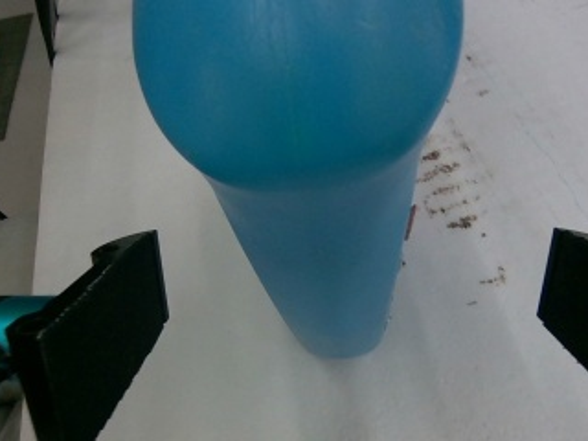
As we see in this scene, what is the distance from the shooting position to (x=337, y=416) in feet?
0.58

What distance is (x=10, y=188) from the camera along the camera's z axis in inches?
43.96

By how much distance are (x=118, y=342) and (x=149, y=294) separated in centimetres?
1.6

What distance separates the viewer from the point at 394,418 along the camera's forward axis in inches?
6.79

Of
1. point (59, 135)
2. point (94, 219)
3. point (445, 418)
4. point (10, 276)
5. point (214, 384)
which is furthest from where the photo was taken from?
point (10, 276)

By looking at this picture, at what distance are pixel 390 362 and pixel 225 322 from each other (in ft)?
0.27

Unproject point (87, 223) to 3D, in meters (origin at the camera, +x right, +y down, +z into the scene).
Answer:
(-0.123, 0.002, 0.242)

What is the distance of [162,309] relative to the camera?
10.2cm

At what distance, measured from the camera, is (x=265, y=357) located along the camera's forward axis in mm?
192

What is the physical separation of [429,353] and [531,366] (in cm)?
4.5

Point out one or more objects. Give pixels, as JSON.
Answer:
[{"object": "blue bottle", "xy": [315, 166]}]

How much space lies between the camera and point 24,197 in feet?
3.59

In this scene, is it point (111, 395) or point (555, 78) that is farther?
point (555, 78)

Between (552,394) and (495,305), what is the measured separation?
0.04m

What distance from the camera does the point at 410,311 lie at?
0.19 meters

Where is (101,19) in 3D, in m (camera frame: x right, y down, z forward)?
(-0.158, -0.167, 0.334)

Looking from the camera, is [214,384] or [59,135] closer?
[214,384]

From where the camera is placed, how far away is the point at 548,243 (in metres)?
0.20
